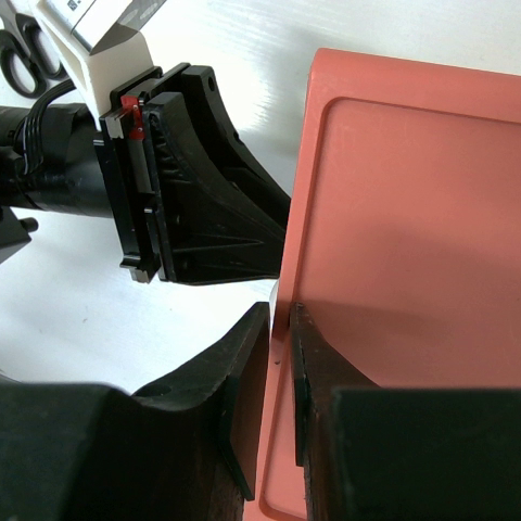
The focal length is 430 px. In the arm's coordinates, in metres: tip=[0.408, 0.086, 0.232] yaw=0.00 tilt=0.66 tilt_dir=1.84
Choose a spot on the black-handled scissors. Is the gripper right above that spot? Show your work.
Black-handled scissors: at (18, 43)
Spot straight below the gripper: (278, 312)
Gap right in the picture ≈ -0.284 m
Gap up in the picture ≈ 0.147 m
Picture right, in the arm's axes = (cos(yaw), sin(yaw)) = (cos(0.00), sin(0.00)) = (1.000, 0.000)
Picture up, in the arm's axes = (-sin(yaw), cos(yaw)) = (0.000, 1.000)
Move = gap right * picture right + gap up * picture up = -0.284 * (1.000, 0.000) + 0.147 * (0.000, 1.000) = (-0.284, 0.147) m
Target = tip + move = (0.408, 0.086) + (-0.284, 0.147) = (0.124, 0.233) m
Distance to move = sqrt((-0.284)^2 + 0.147^2) = 0.320 m
Lined up (within 0.02 m)? 0.320 >= 0.02, so no
